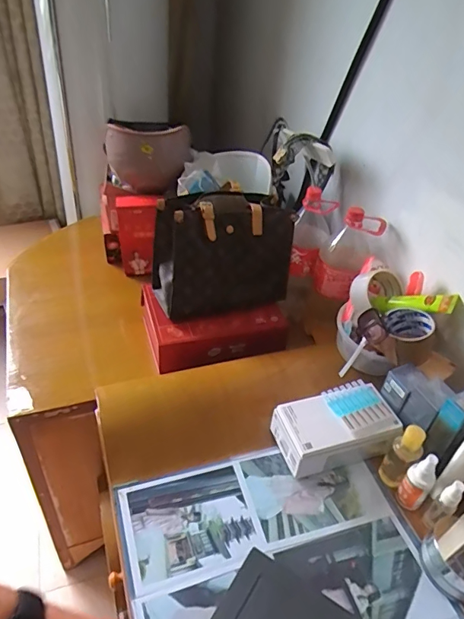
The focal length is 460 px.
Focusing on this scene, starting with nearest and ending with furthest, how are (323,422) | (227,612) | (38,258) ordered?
(227,612) < (323,422) < (38,258)

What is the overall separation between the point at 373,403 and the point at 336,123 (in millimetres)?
669

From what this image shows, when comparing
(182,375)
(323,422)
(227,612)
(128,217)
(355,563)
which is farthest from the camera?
(128,217)

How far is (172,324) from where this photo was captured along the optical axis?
950 mm

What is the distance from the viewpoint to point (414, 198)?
86.6 centimetres

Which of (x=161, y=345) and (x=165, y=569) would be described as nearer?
(x=165, y=569)

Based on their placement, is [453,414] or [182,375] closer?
[453,414]

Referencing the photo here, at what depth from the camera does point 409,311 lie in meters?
0.80

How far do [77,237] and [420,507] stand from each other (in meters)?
1.08

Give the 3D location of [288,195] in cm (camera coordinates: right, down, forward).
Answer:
(15.6, -31.5, 126.0)

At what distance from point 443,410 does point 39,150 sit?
1.61m

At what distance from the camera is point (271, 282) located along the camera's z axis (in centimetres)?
101.2

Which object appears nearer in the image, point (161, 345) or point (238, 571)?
point (238, 571)

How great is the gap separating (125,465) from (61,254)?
75.0cm

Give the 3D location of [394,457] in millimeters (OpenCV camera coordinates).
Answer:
(247, 225, 696)

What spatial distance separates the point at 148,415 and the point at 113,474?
0.11 m

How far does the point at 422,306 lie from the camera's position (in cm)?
78.8

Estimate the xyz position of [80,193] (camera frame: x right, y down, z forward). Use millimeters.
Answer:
(-580, -443, 1748)

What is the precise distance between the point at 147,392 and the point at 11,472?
117.7 cm

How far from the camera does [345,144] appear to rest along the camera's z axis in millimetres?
1074

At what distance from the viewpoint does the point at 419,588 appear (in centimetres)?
59.9

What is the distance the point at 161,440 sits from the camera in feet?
2.54

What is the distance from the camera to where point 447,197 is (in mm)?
777
